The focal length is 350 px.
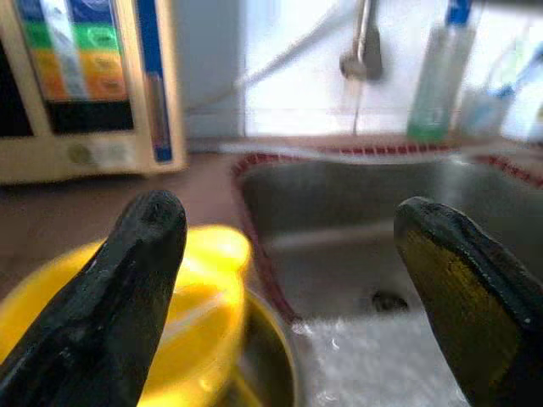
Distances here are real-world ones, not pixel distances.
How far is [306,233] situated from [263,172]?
0.413ft

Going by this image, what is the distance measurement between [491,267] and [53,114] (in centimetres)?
33.3

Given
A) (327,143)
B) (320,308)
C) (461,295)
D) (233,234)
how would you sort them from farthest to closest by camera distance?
1. (327,143)
2. (320,308)
3. (233,234)
4. (461,295)

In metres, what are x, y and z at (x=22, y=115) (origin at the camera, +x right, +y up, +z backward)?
(-0.210, 0.072, -0.285)

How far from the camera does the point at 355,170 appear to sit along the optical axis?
0.493 metres

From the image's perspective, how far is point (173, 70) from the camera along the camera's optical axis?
0.308m

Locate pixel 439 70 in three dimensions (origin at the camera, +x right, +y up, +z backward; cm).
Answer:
(24.0, 19.1, -49.7)

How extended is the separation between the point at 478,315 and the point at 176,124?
313 millimetres

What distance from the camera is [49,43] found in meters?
0.267

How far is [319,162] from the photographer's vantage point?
0.475 m

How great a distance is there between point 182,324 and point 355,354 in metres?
0.081

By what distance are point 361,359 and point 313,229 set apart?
0.367 metres

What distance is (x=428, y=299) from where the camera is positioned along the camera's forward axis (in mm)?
87

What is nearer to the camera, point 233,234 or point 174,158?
point 233,234

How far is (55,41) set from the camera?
26.7cm

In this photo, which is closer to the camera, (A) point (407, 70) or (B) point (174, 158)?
(B) point (174, 158)

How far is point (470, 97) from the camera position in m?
0.555

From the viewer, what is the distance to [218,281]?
17.5 cm

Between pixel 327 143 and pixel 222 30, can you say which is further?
pixel 327 143

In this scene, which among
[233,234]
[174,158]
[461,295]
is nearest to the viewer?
[461,295]

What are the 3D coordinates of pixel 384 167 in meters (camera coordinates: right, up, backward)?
(0.161, 0.050, -0.502)

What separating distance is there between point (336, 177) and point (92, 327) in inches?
17.92

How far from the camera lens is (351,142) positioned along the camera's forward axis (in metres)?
0.528
